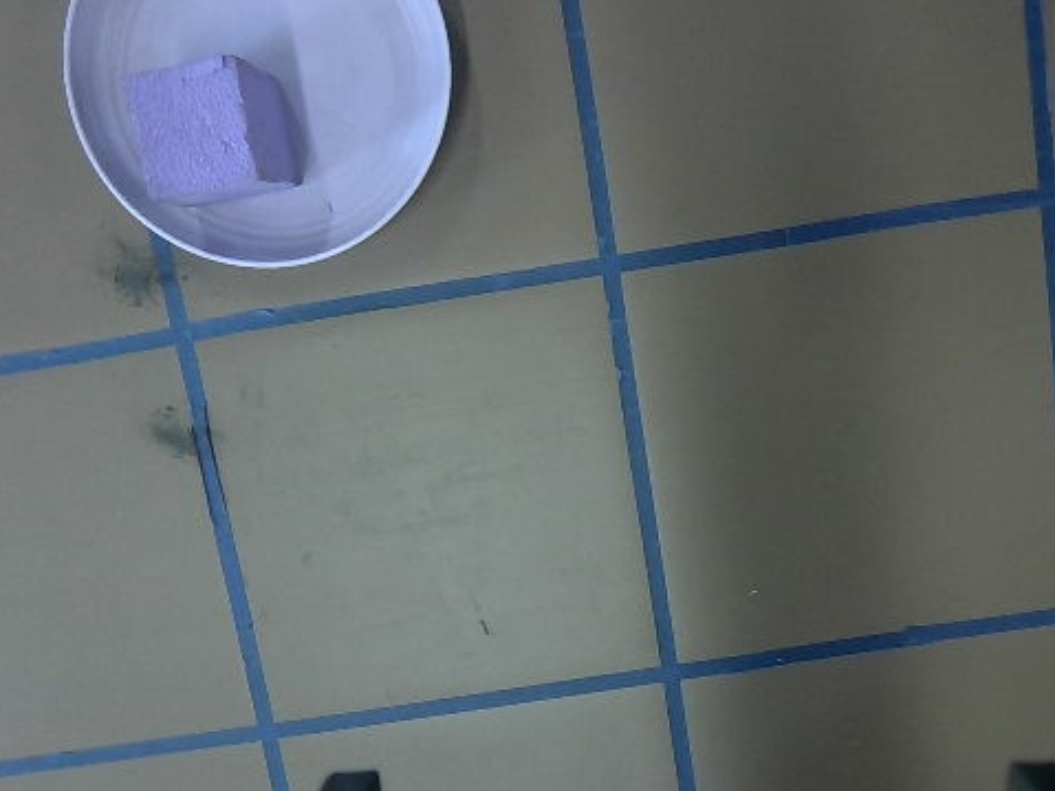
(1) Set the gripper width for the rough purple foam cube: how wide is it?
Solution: 7.6cm.
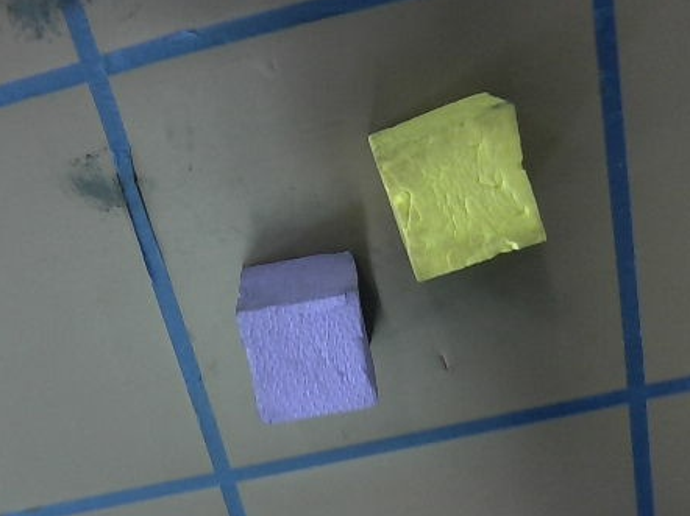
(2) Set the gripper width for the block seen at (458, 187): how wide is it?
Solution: 5.6cm.
